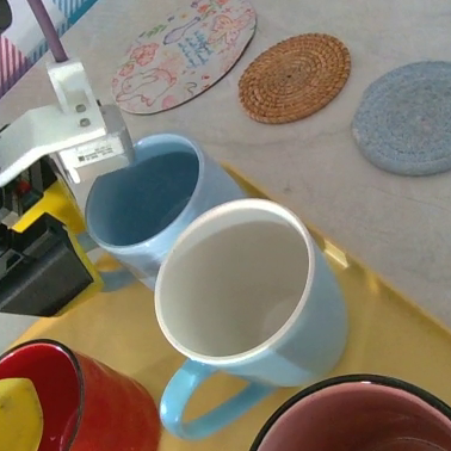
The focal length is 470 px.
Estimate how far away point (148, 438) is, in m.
0.290
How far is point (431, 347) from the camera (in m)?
0.267
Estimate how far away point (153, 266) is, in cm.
29.3
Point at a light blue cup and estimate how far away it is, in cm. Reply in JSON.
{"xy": [251, 304], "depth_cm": 29.7}
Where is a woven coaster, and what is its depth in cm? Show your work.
Location: (298, 74)
Edges: (242, 105), (349, 51)
Span in the image = √((349 − 242)² + (105 − 51)²) = 120 px
Actual span ≈ 10.6 cm
Distance from the camera = focal length × actual span / span in the image = 470 × 10.6 / 120 = 41.5 cm
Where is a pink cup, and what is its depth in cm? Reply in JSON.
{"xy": [359, 442], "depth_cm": 23.6}
